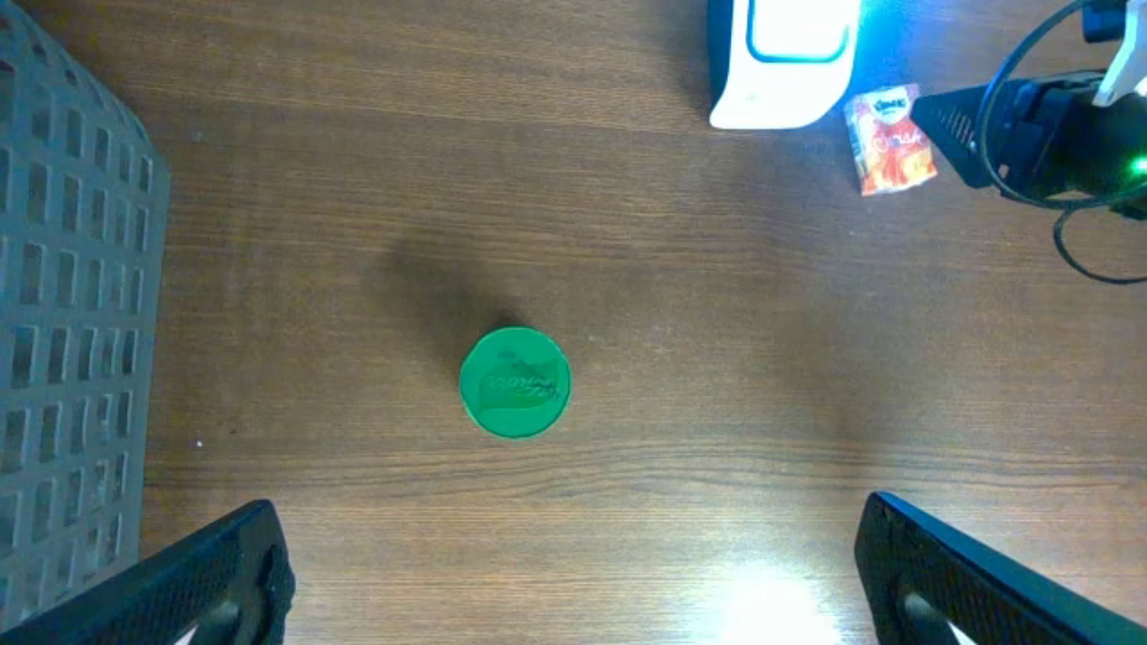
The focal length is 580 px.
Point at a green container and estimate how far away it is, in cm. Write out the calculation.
Location: (515, 384)
Edge pixels: (476, 343), (555, 422)
Size in pixels = sqrt((555 - 476)^2 + (422 - 343)^2) = 112 px
Physical size: about 6.5 cm
Distance from the camera = focal length * physical size / size in pixels = 580 * 6.5 / 112 = 33.7 cm
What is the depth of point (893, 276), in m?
0.469
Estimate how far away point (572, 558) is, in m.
0.424
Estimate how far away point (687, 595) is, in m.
0.435
